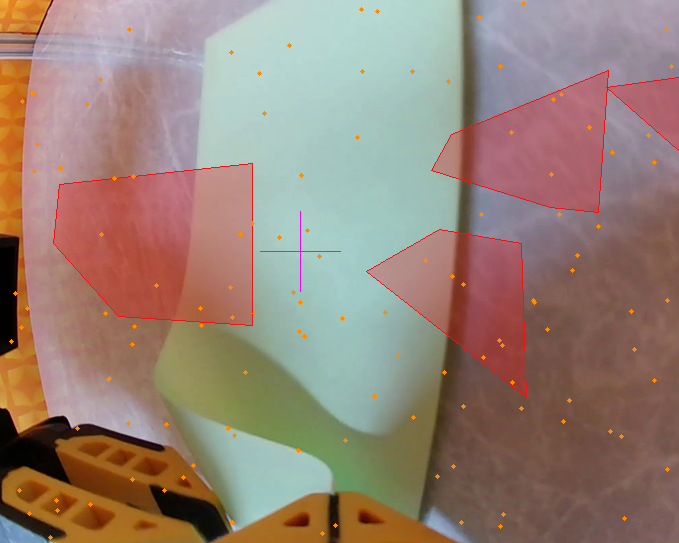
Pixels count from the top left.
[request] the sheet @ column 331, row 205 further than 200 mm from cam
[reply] No
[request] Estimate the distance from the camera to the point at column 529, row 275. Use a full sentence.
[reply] The point at column 529, row 275 lies at roughly 73 mm from the camera.
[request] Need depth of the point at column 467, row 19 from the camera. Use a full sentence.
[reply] The scene depth at the point at column 467, row 19 is 74 mm.
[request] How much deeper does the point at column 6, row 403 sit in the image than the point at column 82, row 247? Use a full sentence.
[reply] How much farther the point at column 6, row 403 is than the point at column 82, row 247 from the camera: 262 mm.
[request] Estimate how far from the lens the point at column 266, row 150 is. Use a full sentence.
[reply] From the lens, the point at column 266, row 150 is about 118 mm away.
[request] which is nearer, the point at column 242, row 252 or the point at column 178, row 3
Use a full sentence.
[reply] Of the point at column 242, row 252 and the point at column 178, row 3, nearest the camera position is the point at column 242, row 252.
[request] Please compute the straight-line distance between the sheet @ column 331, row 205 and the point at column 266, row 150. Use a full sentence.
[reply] The distance of the sheet @ column 331, row 205 from the point at column 266, row 150 is about 29 mm.
